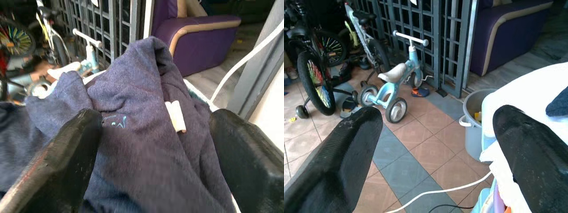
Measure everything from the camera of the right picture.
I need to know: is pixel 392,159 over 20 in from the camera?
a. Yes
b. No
a
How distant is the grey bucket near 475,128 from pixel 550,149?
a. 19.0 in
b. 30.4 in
b
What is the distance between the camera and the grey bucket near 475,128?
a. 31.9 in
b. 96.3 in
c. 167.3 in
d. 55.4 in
a
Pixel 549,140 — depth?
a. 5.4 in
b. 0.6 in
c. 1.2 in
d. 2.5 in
d
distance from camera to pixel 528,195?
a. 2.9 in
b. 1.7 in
a
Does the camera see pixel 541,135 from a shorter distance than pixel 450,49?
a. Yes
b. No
a
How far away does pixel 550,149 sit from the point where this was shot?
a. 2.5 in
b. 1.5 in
a
